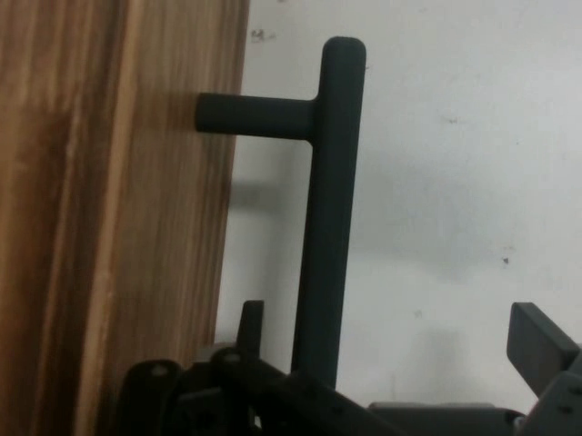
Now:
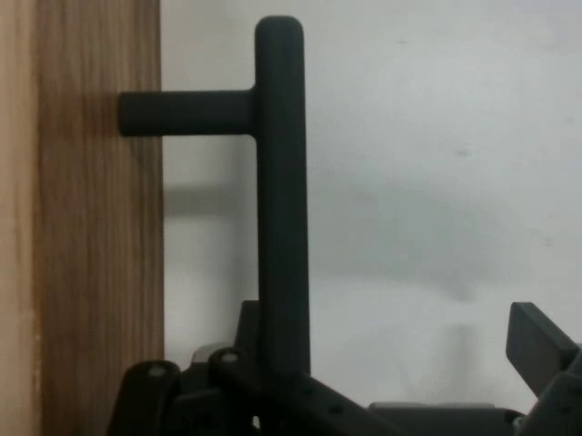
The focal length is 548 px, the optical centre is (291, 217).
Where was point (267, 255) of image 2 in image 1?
moved
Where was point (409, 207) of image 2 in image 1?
out of view
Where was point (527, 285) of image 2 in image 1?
out of view
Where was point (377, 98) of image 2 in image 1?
out of view
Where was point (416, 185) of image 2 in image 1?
out of view
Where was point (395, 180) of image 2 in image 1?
out of view
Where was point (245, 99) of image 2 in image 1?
moved
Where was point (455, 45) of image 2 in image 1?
out of view
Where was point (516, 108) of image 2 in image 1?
out of view
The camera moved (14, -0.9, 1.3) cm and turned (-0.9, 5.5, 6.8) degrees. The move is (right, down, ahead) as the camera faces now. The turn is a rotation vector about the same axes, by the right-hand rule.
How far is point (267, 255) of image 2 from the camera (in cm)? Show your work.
Match in image 1: it moved, so can't triangulate
Depth ≈ 13.4 cm
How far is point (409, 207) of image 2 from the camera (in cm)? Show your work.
Match in image 1: out of view, so can't triangulate
Depth ≈ 23.9 cm
